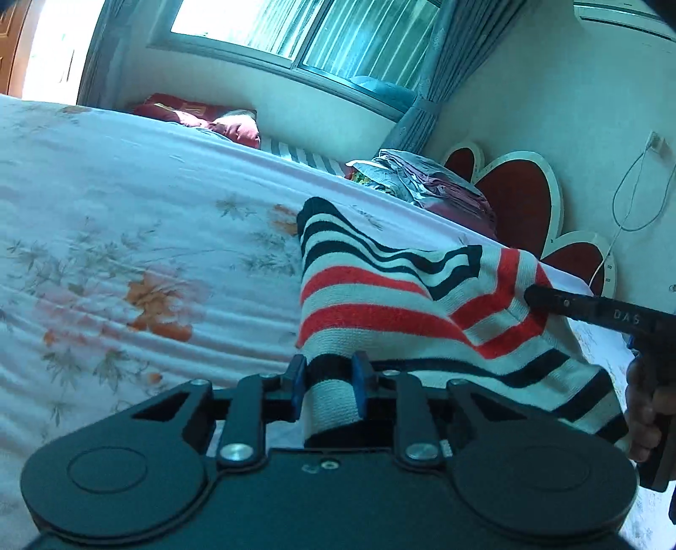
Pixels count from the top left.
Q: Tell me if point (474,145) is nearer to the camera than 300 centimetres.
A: Yes.
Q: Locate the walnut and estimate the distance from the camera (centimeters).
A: Not in view.
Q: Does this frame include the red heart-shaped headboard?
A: Yes.
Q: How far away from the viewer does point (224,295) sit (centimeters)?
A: 21.9 centimetres.
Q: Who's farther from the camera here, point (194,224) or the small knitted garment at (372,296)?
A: Point (194,224).
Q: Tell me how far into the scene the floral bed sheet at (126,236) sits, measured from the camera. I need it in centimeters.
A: 21.4 centimetres.
